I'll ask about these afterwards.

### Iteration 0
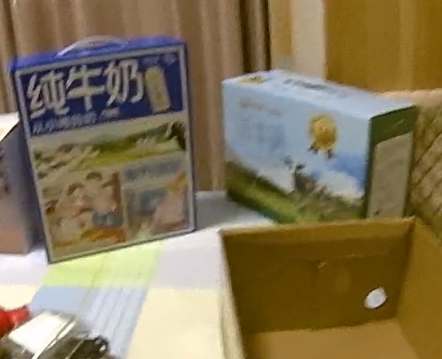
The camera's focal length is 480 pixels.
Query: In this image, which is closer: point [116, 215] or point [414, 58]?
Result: point [116, 215]
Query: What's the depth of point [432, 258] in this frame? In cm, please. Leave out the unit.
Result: 44.9
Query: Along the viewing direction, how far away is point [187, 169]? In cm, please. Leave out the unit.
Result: 68.2
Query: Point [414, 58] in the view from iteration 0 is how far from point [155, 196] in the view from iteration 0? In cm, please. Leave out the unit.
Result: 48.7

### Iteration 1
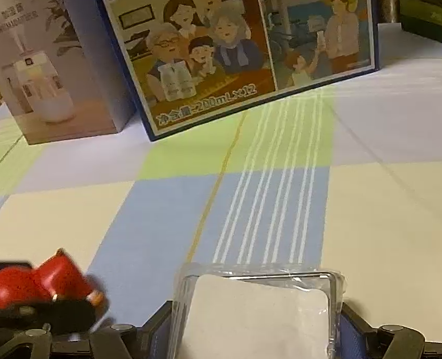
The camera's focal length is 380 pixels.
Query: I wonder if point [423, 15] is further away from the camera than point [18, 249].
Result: yes
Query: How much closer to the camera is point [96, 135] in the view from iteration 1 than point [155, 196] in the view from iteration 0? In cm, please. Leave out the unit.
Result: 30.5
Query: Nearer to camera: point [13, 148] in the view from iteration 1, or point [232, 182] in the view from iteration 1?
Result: point [232, 182] in the view from iteration 1
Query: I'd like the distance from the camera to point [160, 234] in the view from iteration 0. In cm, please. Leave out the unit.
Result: 69.8
